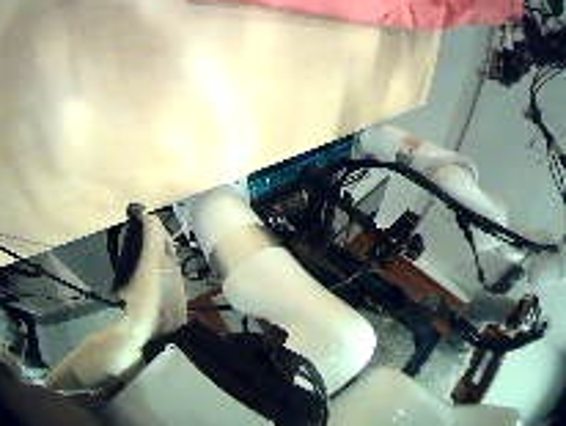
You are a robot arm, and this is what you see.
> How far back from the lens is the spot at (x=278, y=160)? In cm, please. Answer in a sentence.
The range from the camera to the spot at (x=278, y=160) is 33.7 centimeters.
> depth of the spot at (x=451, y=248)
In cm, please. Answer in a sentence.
In this image, the depth of the spot at (x=451, y=248) is roughly 127.9 centimeters.
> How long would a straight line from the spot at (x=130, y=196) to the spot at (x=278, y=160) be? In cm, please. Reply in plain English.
Straight-line distance, the spot at (x=130, y=196) to the spot at (x=278, y=160): 22.6 centimeters.
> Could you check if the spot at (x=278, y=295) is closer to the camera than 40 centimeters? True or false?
True
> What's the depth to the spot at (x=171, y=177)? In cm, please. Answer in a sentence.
The distance between the lens and the spot at (x=171, y=177) is 24.2 centimeters.
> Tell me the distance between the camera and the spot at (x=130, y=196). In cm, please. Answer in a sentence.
Looking through the camera, the spot at (x=130, y=196) is about 22.3 centimeters away.
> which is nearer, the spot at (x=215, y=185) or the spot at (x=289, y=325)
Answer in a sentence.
The nearer to the camera, of the spot at (x=215, y=185) and the spot at (x=289, y=325), is the spot at (x=289, y=325).
